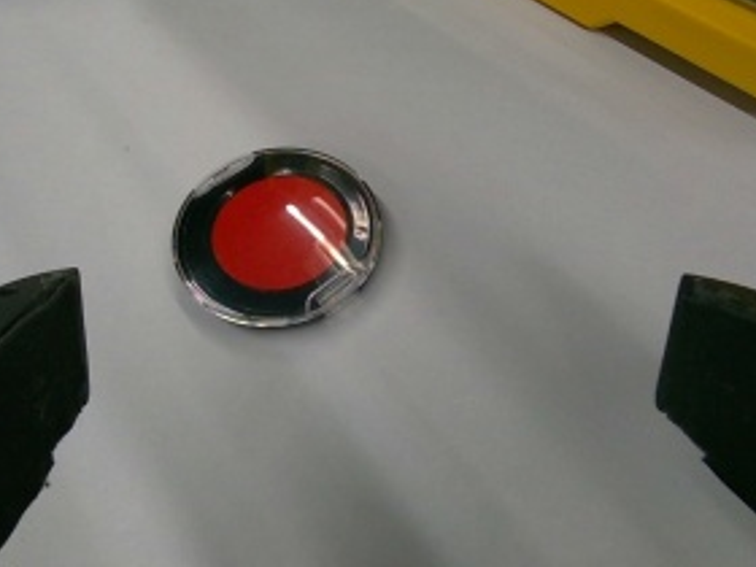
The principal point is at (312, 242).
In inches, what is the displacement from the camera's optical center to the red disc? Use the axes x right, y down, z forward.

(-0.4, -0.2, 7.0)

